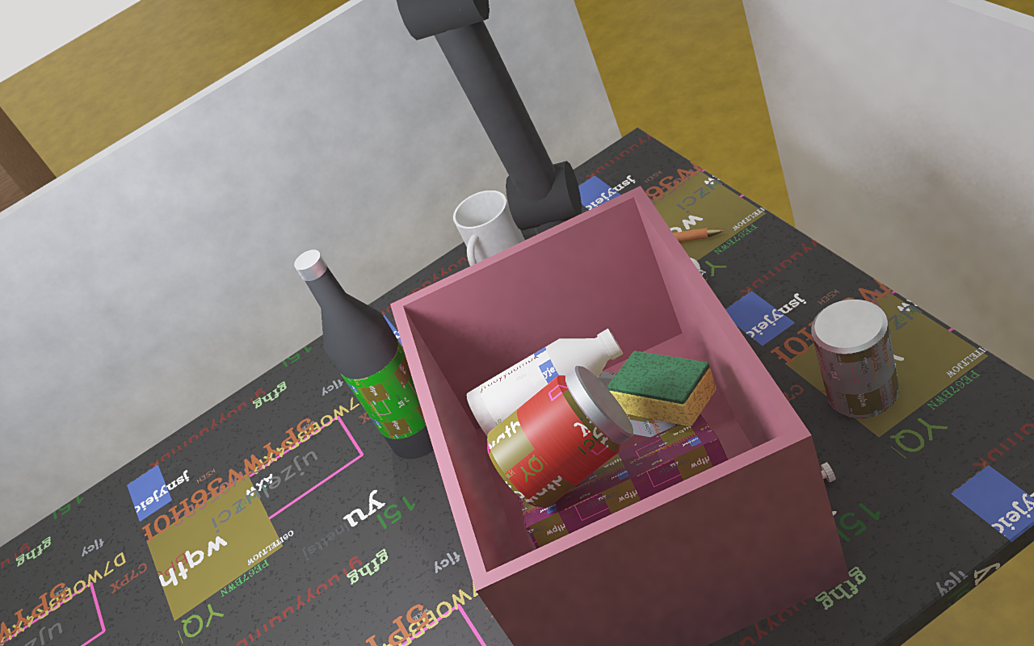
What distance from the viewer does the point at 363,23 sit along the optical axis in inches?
58.42

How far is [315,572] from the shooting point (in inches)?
50.15

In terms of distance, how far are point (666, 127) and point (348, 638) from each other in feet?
6.98

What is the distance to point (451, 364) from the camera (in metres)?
1.26

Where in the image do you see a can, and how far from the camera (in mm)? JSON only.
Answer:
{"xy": [855, 358], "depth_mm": 1093}

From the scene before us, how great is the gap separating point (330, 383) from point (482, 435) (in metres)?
0.27

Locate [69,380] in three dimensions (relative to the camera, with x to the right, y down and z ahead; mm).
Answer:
(-618, 80, 1535)

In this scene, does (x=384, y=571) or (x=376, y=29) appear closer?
(x=384, y=571)

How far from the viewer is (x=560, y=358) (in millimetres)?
1106

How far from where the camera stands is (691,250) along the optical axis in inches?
56.40

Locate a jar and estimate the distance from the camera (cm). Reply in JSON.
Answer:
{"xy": [558, 437], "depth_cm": 96.8}

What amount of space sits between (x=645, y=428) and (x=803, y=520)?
0.683 feet

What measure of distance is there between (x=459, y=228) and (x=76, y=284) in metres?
0.51

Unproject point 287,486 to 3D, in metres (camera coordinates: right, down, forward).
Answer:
(-0.286, 0.204, 1.387)

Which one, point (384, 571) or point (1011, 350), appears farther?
point (1011, 350)

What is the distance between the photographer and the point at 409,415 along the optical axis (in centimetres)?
129.8

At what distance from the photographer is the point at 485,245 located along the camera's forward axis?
1.50 m

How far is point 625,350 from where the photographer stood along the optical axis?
4.343 feet

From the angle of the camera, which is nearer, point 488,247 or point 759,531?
point 759,531
